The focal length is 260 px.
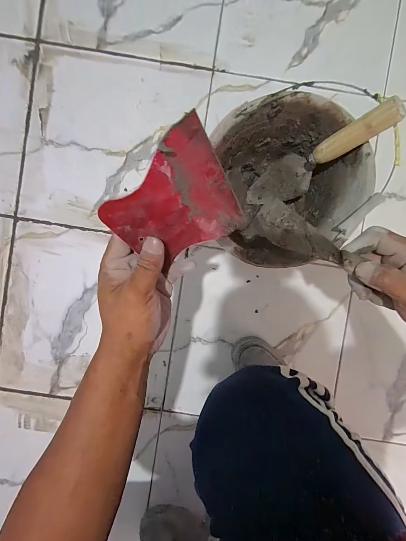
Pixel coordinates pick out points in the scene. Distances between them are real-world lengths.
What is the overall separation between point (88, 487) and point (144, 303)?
167 mm

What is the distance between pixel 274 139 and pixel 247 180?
0.325 feet

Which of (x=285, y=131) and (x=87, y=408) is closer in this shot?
(x=87, y=408)

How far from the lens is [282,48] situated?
1.947 ft

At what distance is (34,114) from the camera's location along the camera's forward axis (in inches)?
23.01

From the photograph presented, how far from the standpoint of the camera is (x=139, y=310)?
22.7cm

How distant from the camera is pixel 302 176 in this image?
1.658 ft

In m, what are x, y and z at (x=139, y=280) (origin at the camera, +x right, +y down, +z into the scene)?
(-0.057, 0.009, 0.233)

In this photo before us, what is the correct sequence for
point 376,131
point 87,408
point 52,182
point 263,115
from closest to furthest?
point 87,408, point 376,131, point 263,115, point 52,182

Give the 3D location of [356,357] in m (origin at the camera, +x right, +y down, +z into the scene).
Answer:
(0.366, 0.208, 0.614)

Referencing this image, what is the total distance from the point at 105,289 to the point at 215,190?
13.8 cm

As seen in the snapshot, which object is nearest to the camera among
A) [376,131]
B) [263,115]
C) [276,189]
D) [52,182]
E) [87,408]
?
[87,408]

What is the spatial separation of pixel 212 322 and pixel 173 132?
0.48 metres

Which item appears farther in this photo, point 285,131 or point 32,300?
point 32,300

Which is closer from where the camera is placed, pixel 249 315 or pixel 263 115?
pixel 263 115

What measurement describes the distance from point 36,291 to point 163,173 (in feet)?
1.80

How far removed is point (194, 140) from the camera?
0.20 meters

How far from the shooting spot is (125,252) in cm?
24.6

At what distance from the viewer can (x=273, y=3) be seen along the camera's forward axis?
591mm

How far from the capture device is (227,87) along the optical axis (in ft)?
1.95

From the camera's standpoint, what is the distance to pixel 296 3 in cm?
59.8

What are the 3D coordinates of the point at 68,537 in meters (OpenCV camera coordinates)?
(-0.112, 0.222, 0.214)

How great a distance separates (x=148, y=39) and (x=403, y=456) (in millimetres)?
1160
